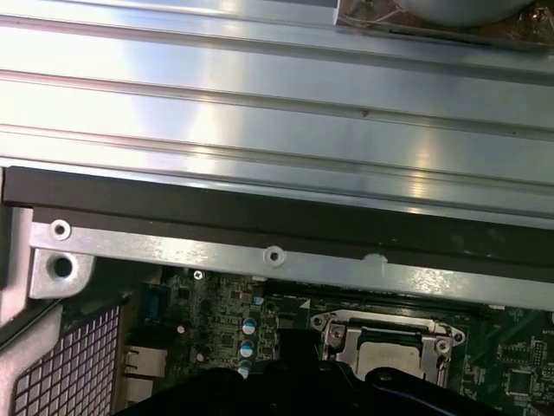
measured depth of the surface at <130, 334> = 21 cm
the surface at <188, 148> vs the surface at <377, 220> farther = The surface at <188, 148>
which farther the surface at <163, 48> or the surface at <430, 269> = The surface at <163, 48>
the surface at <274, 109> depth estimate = 26 cm
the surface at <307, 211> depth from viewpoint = 8 cm
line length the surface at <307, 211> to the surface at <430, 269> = 3 cm
